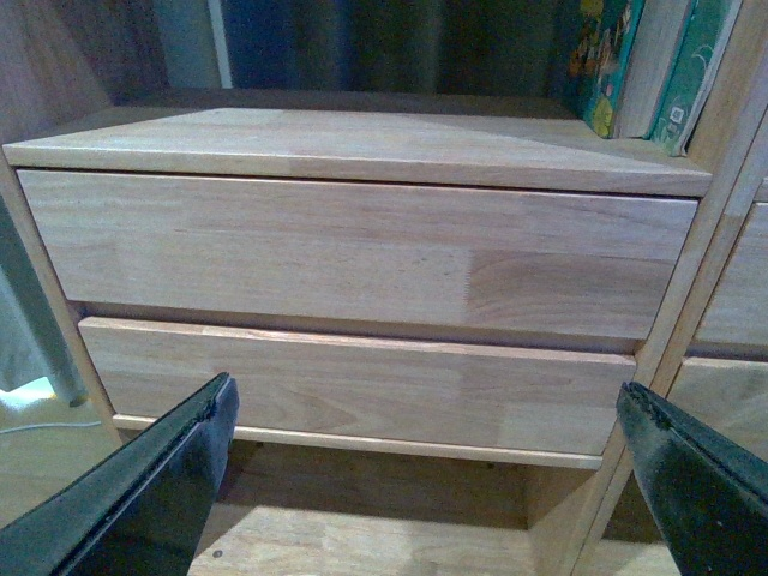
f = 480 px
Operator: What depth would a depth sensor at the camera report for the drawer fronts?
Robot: 40.6 centimeters
